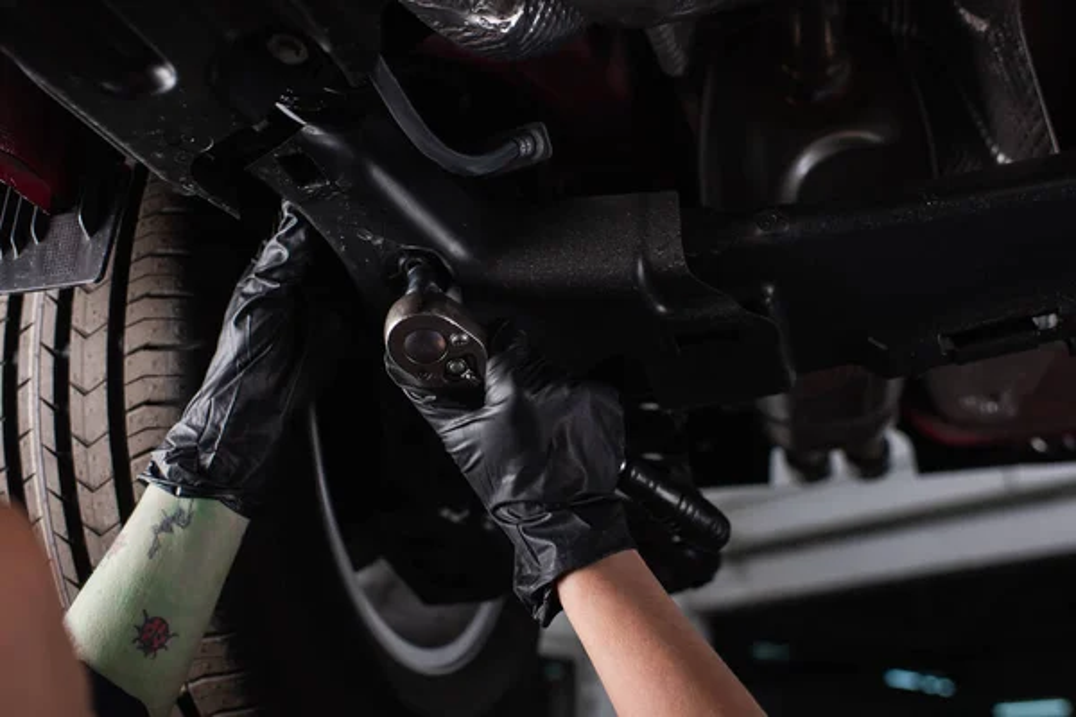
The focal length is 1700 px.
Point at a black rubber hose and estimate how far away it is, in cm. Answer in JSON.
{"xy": [445, 155], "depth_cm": 98.8}
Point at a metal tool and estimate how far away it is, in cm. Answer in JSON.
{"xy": [463, 364], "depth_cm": 97.7}
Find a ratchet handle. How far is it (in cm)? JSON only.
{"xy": [676, 506], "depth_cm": 108.3}
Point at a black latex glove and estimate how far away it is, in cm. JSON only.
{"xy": [248, 380], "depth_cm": 105.6}
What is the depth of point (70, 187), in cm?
102.3
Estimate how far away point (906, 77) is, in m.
1.22
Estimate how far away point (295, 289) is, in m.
1.07
